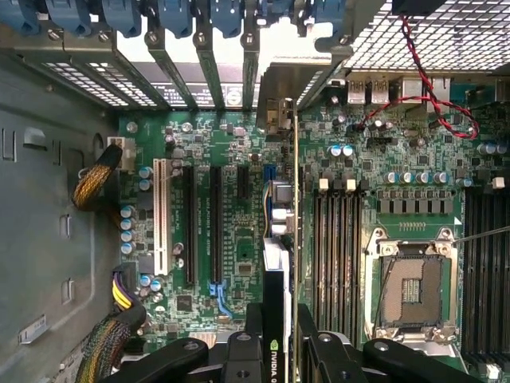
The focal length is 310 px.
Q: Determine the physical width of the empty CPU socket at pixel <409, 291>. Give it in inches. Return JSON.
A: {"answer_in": 1.8}
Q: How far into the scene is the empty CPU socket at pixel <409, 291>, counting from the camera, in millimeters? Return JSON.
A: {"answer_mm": 253}
